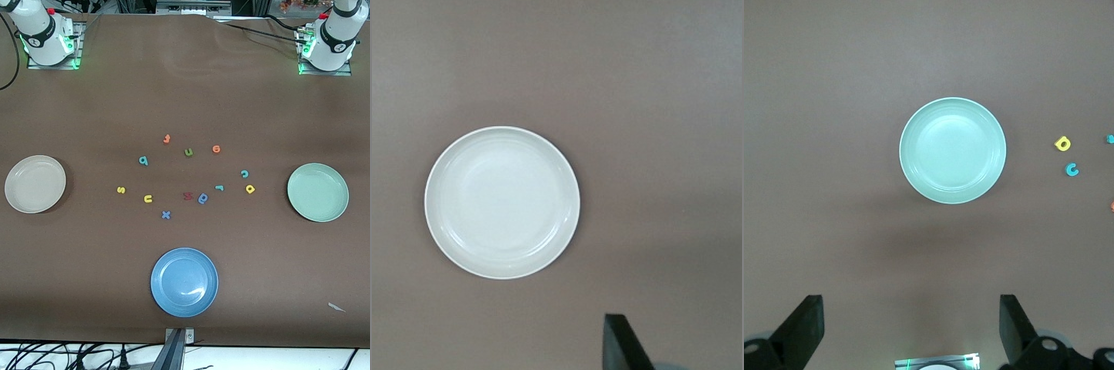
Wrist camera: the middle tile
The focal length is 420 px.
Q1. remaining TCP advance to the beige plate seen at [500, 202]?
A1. 387mm.

